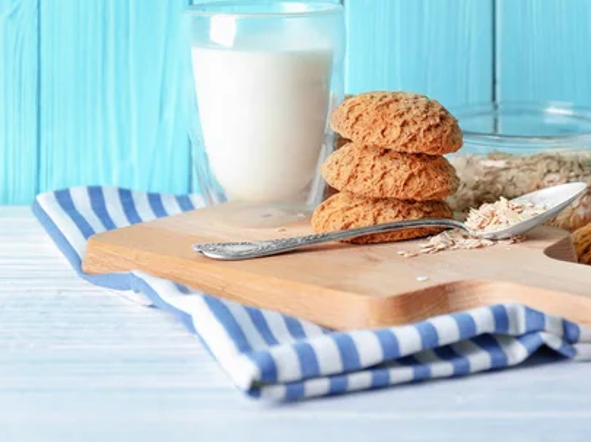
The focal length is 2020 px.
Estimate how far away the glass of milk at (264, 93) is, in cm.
111.3
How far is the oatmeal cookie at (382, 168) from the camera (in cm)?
105.3
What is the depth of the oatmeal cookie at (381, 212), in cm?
106.0
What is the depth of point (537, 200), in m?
1.038
